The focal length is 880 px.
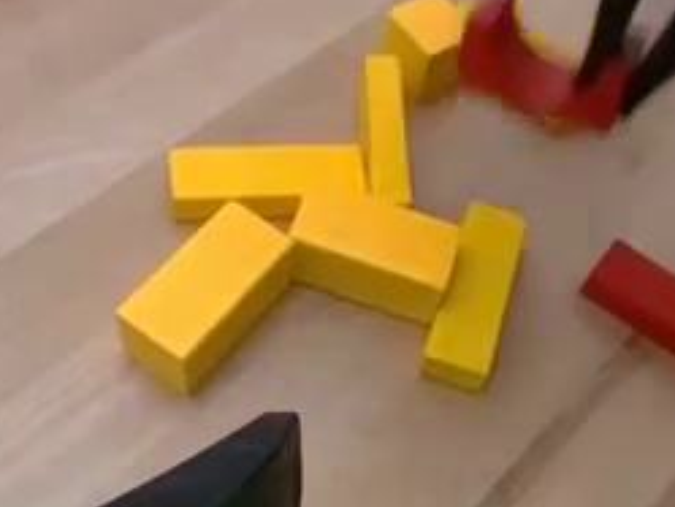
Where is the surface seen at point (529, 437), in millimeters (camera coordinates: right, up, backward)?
(72, -69, -320)

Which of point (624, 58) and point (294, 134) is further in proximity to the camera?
point (294, 134)

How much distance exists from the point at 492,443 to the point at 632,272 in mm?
93

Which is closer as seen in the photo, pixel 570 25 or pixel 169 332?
pixel 169 332

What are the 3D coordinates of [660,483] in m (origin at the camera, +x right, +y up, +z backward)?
(0.121, -0.086, -0.315)

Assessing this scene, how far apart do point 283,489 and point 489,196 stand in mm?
295

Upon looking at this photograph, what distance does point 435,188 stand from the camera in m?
0.38

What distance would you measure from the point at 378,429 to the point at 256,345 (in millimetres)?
55

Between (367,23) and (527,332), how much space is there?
0.559ft

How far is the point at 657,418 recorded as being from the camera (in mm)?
329

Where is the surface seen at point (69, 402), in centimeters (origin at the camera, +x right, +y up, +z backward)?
(-9.1, -5.2, -30.9)

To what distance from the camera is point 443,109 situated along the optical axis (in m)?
0.40

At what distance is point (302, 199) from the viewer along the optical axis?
1.082 ft

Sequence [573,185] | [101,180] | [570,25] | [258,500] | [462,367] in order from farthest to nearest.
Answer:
1. [570,25]
2. [573,185]
3. [101,180]
4. [462,367]
5. [258,500]

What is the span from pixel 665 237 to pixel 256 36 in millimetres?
204

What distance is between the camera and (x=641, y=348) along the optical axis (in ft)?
1.13

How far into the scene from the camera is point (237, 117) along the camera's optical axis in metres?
0.38

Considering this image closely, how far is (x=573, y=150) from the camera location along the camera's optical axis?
39.6 cm

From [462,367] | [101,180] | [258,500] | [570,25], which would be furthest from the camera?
[570,25]

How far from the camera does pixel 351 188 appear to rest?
350mm

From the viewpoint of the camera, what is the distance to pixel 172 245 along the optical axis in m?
0.35

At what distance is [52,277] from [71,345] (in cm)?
2.9

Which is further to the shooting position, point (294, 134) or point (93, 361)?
point (294, 134)
